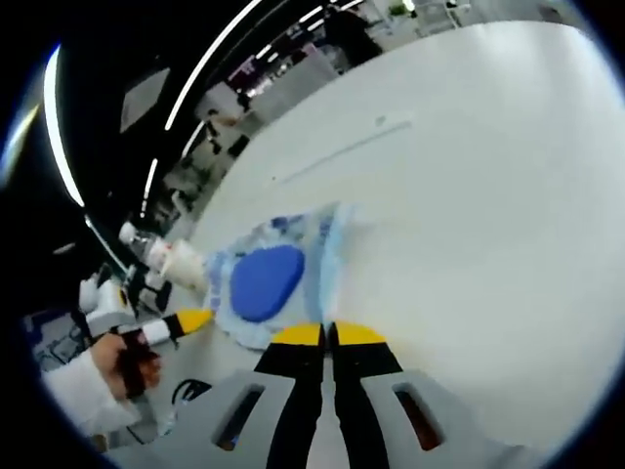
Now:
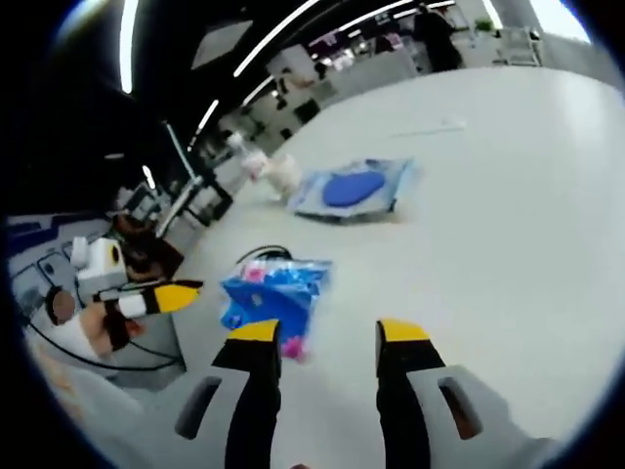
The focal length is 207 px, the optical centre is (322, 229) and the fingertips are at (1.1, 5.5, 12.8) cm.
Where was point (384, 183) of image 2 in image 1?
[303, 269]
